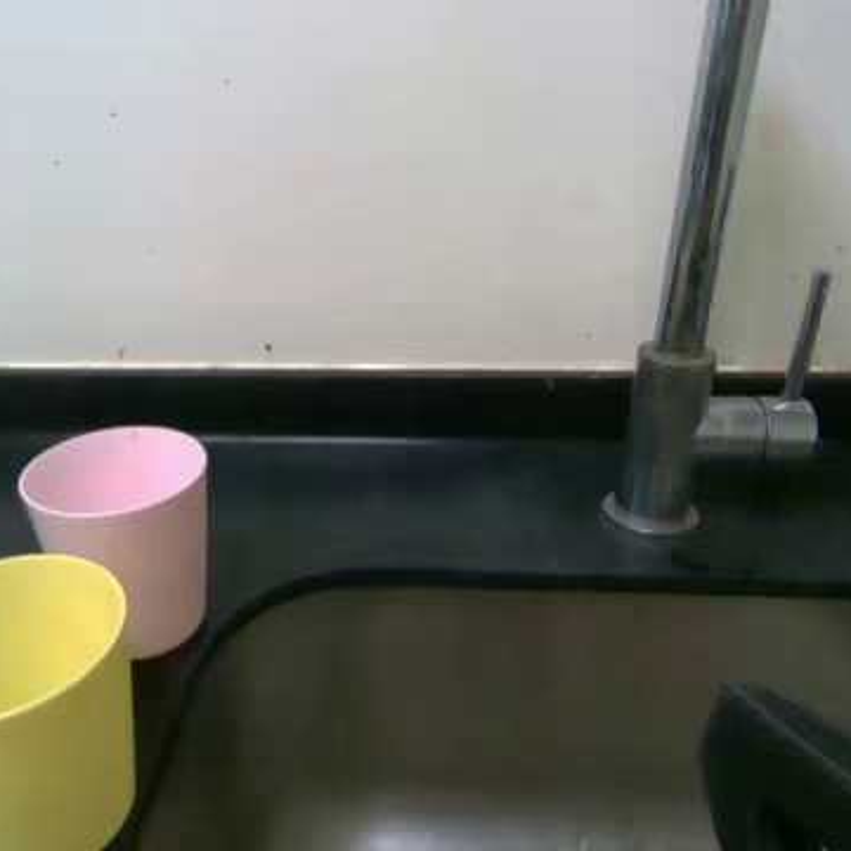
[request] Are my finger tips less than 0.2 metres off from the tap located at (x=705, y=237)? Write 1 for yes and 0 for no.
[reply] 0
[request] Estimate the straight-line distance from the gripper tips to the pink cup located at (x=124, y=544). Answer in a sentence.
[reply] The distance separating the pink cup located at (x=124, y=544) from the fingertips is 0.205 metres.
